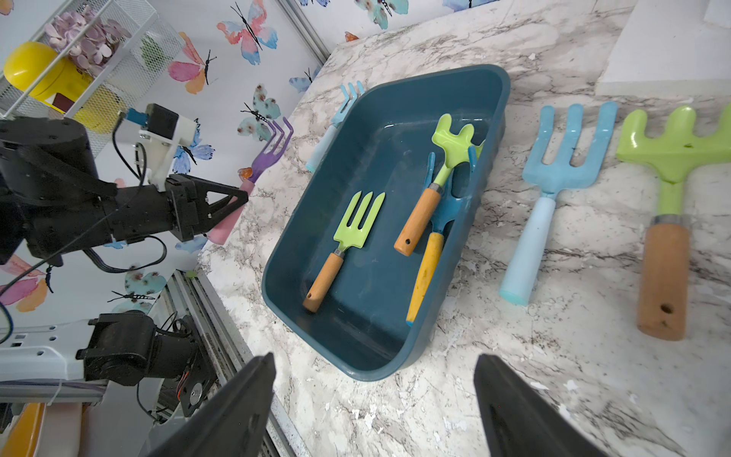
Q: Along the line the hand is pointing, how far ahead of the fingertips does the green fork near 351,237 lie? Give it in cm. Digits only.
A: 27.4
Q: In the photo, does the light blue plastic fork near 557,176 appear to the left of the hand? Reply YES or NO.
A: NO.
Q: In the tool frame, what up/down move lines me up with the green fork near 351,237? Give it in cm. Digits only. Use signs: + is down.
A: 9.6
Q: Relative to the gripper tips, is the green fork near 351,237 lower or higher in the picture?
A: Higher.
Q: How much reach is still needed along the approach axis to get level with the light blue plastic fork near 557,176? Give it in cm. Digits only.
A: 19.8
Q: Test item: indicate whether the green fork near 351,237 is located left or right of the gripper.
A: left
